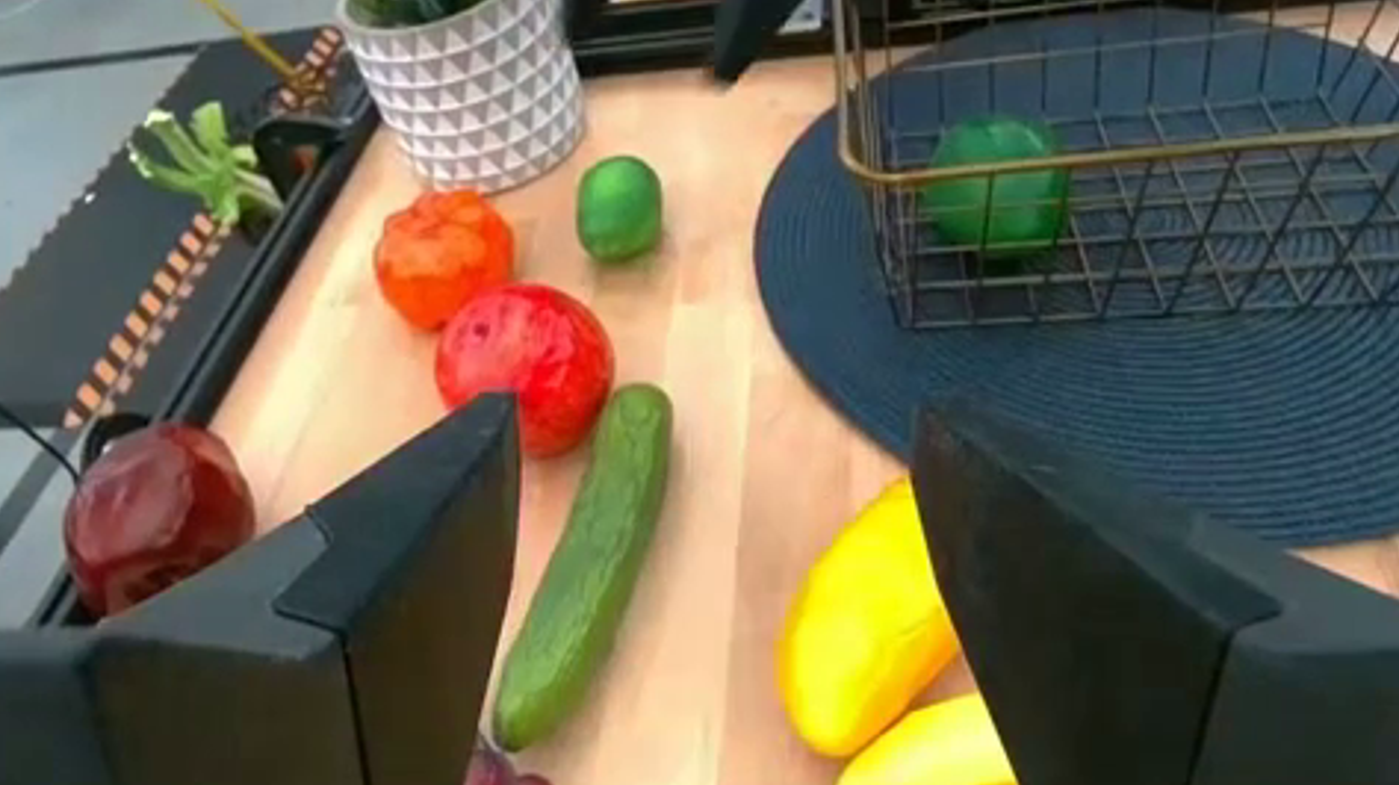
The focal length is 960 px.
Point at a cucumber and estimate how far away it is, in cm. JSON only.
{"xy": [565, 641], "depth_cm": 35.6}
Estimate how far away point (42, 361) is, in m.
1.96
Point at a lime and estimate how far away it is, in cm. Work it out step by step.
Position in the image: (615, 205)
Edge pixels: (618, 157), (618, 258)
Size in the image = 258 - 157 = 101 px
True size ~ 5.6 cm
Depth = focal length * true size / size in the image = 960 * 5.6 / 101 = 53.2 cm
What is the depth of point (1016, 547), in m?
0.08
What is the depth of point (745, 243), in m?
0.54
